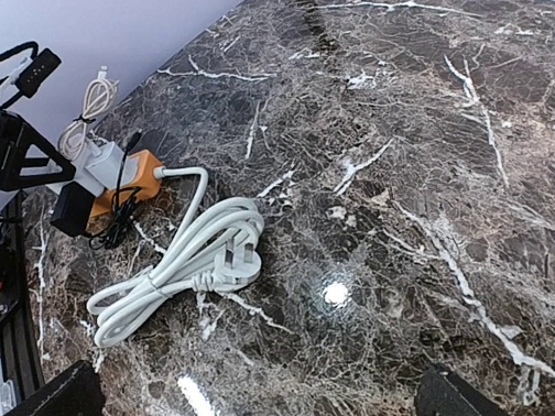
- Which side edge of the image is the orange socket strip not close to, left or right?
- right
- Which way, left or right in the camera view, would the orange socket strip need to slide to close the horizontal gap with the plug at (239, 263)?
- right
- If y counts upward from the bottom of the image, does min(y of the plug, y of the orange socket strip) equal the y of the plug?
- yes
- With y measured upward from the image's bottom edge, is the y of the orange socket strip less than the y of the plug?
- no
